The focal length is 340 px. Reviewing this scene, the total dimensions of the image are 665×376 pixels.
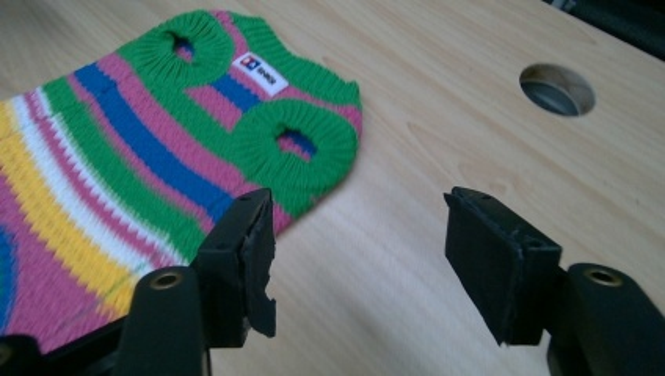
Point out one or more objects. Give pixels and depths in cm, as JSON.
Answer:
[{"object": "sweater", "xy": [149, 148], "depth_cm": 17.8}]

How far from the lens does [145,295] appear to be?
6.3 cm

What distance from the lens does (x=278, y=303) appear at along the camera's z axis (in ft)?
0.493

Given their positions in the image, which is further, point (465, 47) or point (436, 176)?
point (465, 47)

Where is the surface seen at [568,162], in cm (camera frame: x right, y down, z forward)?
(13.6, -1.5, 19.3)

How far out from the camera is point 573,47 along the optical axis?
23.9 cm

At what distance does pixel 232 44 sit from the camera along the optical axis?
0.217 meters

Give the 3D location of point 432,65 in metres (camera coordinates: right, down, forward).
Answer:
(0.068, -0.083, 0.228)

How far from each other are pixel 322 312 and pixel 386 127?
110mm

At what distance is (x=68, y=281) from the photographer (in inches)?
5.67

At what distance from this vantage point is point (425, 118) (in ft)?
0.675

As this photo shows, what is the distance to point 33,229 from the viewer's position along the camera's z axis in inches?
6.08

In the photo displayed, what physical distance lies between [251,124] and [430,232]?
111 millimetres

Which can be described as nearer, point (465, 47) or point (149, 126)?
point (149, 126)

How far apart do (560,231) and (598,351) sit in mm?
144

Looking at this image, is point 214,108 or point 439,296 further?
point 214,108

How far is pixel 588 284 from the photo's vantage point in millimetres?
62

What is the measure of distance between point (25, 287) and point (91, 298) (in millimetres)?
29
